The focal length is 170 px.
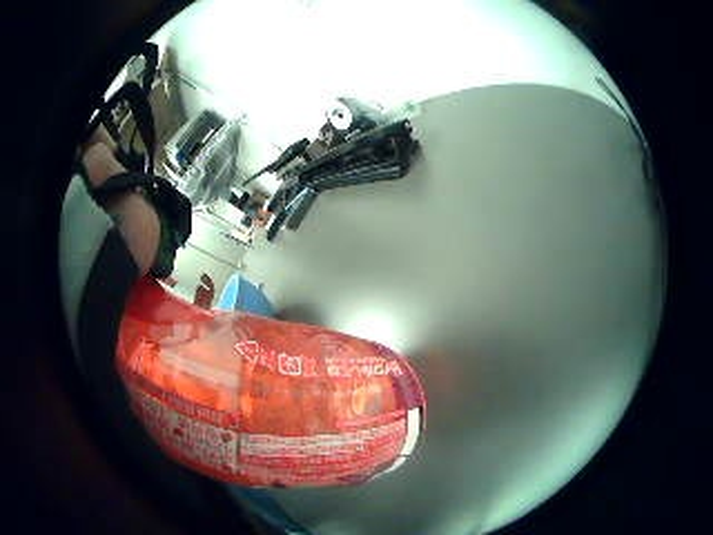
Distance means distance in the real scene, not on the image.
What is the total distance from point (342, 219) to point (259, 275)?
0.882ft

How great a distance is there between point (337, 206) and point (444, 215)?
0.516 ft

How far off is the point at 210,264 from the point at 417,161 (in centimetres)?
253.8

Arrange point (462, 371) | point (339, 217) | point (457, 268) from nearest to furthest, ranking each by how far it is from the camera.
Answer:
point (462, 371) < point (457, 268) < point (339, 217)

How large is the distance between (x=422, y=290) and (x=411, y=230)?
0.053 metres

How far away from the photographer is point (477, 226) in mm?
99

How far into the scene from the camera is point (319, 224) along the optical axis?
0.248 m

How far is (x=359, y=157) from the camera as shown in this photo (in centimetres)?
20.9

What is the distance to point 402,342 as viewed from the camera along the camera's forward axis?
0.325 ft

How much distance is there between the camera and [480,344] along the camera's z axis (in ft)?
0.228

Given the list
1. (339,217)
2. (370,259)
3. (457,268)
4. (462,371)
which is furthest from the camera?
(339,217)

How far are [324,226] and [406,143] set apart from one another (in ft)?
0.501

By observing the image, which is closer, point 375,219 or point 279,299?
point 375,219

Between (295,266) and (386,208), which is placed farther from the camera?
(295,266)

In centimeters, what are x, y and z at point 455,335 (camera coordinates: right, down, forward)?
(5.2, 4.3, 8.0)

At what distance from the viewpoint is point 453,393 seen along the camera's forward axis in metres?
0.067

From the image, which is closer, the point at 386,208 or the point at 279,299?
the point at 386,208

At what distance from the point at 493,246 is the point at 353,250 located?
0.123 meters

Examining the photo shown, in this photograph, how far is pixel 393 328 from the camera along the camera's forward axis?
107 millimetres

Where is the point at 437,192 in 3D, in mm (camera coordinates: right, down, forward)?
(66, -56, 132)

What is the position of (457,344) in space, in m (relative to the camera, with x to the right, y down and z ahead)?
(0.052, 0.047, 0.077)

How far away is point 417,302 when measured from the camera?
104 millimetres

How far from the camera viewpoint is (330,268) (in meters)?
0.181
